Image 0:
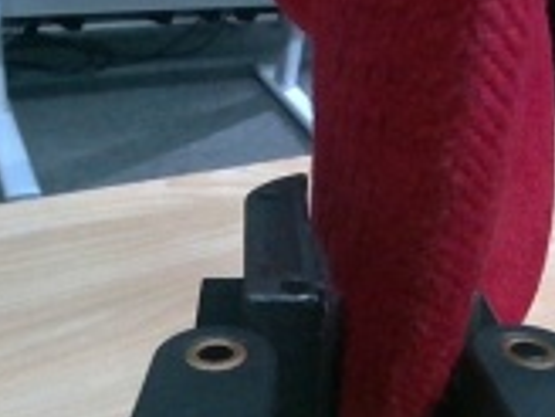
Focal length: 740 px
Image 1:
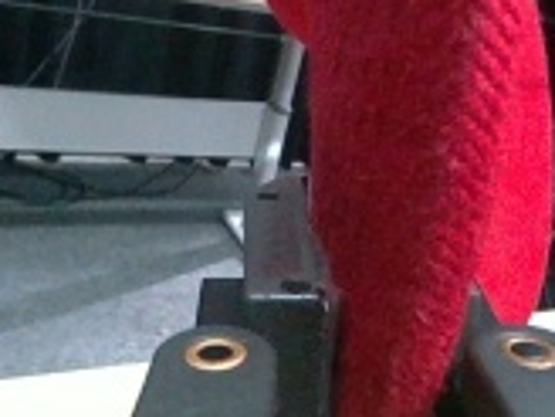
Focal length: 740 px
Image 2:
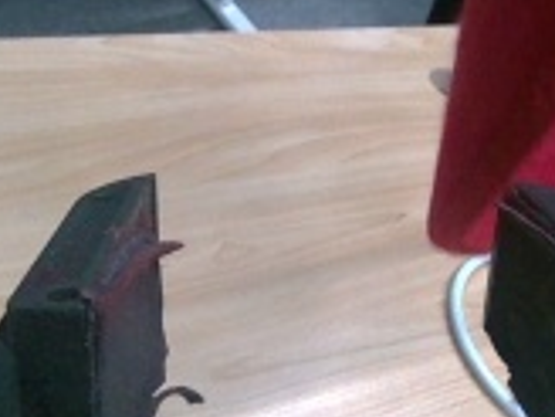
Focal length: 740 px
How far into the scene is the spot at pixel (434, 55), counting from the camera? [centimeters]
54.1 centimeters
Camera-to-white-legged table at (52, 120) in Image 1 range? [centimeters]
159.8 centimeters
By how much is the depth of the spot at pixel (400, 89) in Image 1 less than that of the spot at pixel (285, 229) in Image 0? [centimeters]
2.4 centimeters
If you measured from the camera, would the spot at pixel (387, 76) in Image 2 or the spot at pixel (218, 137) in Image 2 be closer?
the spot at pixel (218, 137) in Image 2
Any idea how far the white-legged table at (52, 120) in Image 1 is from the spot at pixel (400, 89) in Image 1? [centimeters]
161.8 centimeters
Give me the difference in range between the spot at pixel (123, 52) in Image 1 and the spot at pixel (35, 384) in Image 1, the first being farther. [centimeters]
127.8 centimeters
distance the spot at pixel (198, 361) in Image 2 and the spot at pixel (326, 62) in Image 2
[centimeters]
26.9 centimeters
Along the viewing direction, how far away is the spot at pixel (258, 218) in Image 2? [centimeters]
34.6 centimeters
